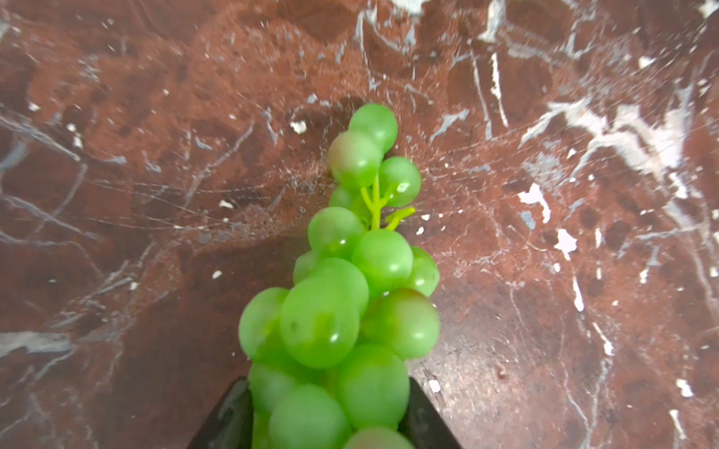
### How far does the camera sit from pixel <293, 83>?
~14.0 cm

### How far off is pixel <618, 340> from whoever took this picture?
~17.0 cm

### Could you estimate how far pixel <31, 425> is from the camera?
~11.7 cm

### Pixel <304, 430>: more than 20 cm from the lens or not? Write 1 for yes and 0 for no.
0

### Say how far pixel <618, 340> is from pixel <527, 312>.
~4.5 cm

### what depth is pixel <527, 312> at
~16.1 cm

